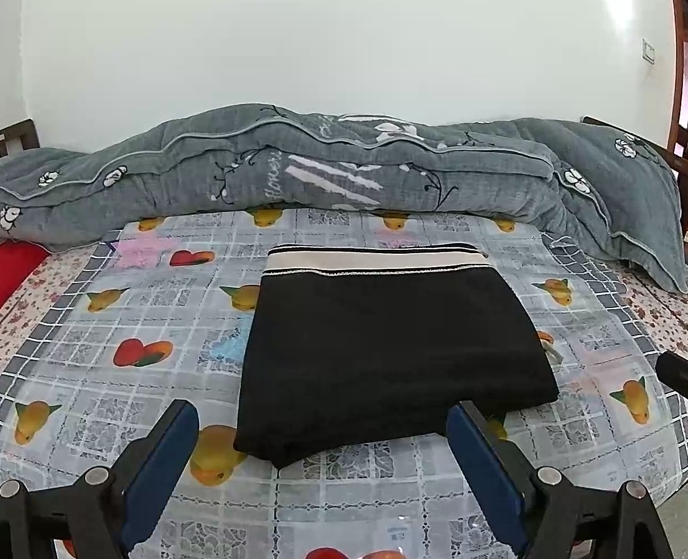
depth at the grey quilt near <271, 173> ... 61.2 cm
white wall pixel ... <329, 22>
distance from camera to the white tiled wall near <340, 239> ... not in view
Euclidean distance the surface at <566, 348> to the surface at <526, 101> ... 78.2 cm
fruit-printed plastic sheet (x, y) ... <114, 314>
